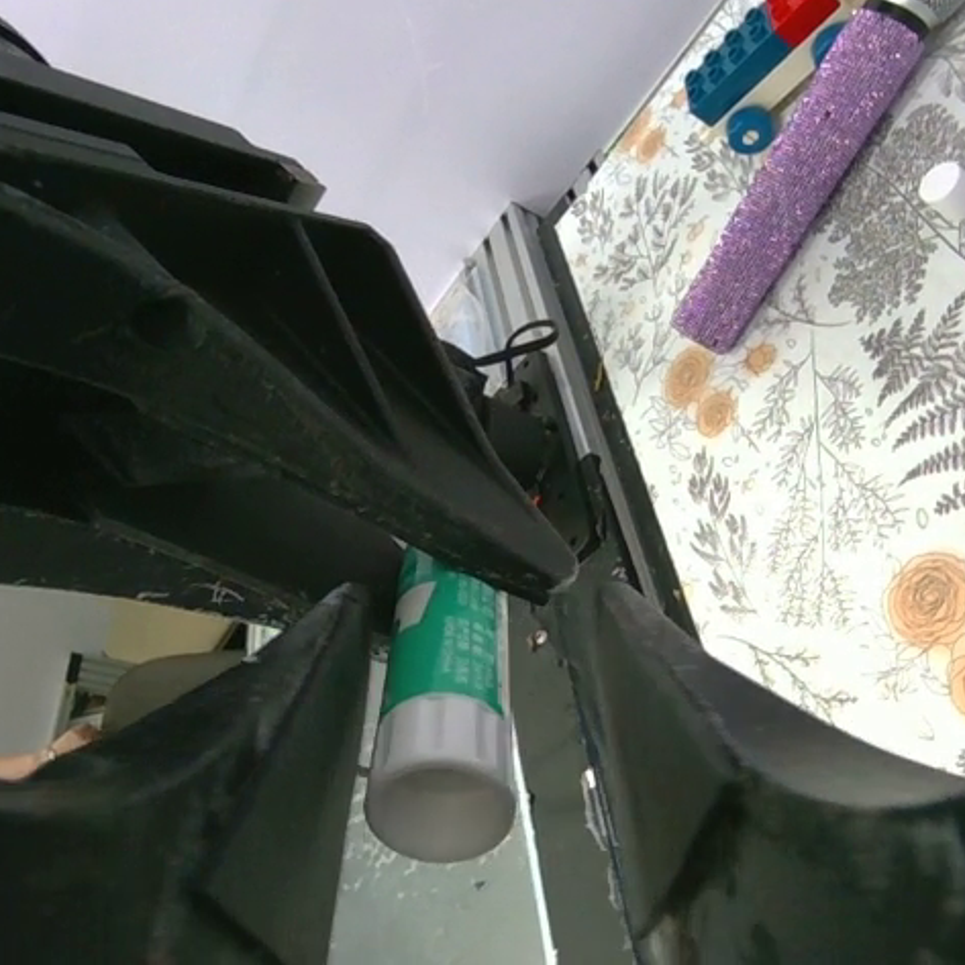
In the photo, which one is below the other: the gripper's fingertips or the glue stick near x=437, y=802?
The glue stick near x=437, y=802 appears below the gripper's fingertips in the photo.
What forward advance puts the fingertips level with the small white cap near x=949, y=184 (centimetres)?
Along the tool axis, the small white cap near x=949, y=184 sits beyond the tool tip by 27.1 cm.
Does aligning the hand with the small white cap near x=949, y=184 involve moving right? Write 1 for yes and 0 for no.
1
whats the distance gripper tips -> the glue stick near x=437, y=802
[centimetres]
Measured from the fingertips, the glue stick near x=437, y=802 is 4.3 cm away.
